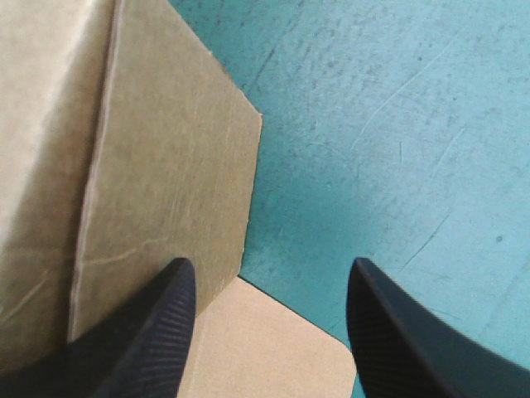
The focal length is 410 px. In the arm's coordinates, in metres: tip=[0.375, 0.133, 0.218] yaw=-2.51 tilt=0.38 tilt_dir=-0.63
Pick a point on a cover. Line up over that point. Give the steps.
Cover: pixel (270, 348)
Going straight down, the gripper lands at: (291, 230)
Offset right in the image ≈ -0.012 m
Offset up in the image ≈ -0.076 m
Image right, in the arm's axes = (cos(yaw), sin(yaw)) = (cos(-2.51), sin(-2.51)) = (-0.807, -0.590)
Image up, in the arm's axes = (-sin(yaw), cos(yaw)) = (0.590, -0.807)
Move = offset right · image right + offset up · image up = -0.012 · (-0.807, -0.590) + (-0.076) · (0.590, -0.807) = (-0.035, 0.068) m
New position = tip + move = (0.375, 0.133) + (-0.035, 0.068) = (0.340, 0.201) m
Distance to move = √((-0.035)² + 0.068²) = 0.076 m
Already lined up (within 0.02 m)? 0.076 ≥ 0.02, so no
